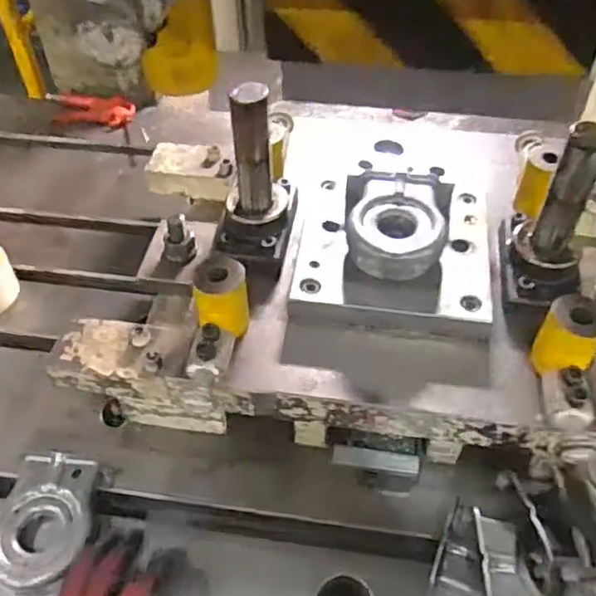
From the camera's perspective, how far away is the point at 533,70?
1.311 ft

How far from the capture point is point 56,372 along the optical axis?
627mm

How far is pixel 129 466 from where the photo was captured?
644 mm

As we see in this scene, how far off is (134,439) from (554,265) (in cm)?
47.0

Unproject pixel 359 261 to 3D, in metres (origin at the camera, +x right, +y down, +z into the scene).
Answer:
(0.064, -0.038, 0.648)

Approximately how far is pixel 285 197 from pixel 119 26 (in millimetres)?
423

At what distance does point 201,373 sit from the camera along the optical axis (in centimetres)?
57.1

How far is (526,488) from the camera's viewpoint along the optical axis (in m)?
0.556

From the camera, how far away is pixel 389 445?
64.5 cm

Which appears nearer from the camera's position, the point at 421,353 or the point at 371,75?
the point at 371,75

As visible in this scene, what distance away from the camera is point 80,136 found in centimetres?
103.8

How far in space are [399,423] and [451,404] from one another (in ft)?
0.171

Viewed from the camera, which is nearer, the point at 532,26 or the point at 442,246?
the point at 532,26

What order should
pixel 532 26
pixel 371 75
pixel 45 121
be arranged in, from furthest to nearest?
pixel 45 121, pixel 371 75, pixel 532 26

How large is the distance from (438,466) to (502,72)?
0.387 m

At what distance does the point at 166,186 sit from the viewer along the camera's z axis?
2.787ft

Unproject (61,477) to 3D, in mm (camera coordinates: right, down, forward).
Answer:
(-230, 175, 606)

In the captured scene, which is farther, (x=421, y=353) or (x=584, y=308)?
(x=421, y=353)

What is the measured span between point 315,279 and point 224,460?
0.693 ft

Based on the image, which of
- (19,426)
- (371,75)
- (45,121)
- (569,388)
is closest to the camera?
(371,75)

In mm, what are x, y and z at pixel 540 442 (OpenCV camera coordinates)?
(223, 133, 571)

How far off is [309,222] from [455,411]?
0.869 ft

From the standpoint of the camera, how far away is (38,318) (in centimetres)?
78.9
